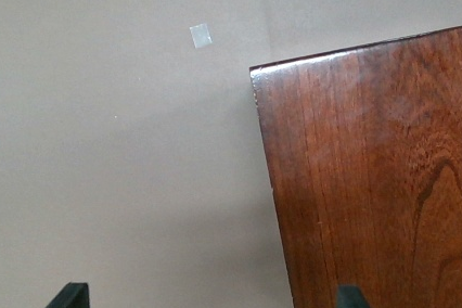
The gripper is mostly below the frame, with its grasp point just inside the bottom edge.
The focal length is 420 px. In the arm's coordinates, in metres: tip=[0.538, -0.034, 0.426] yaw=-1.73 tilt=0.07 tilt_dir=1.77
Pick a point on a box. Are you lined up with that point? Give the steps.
Box: pixel (414, 203)
Spot straight below the gripper: (248, 152)
Offset right in the picture ~ 0.157 m
Offset up in the picture ~ -0.017 m
Picture right, in the arm's axes = (cos(yaw), sin(yaw)) = (cos(-1.73), sin(-1.73)) = (-0.159, -0.987)
Picture up, in the arm's axes = (-sin(yaw), cos(yaw)) = (0.987, -0.159)
Move = offset right * picture right + offset up * picture up = 0.157 * (-0.159, -0.987) + (-0.017) * (0.987, -0.159) = (-0.042, -0.152) m
Target = tip + move = (0.538, -0.034) + (-0.042, -0.152) = (0.496, -0.186) m
Length of the move = sqrt((-0.042)**2 + (-0.152)**2) = 0.158 m
Lined up (within 0.02 m)? 0.158 >= 0.02, so no
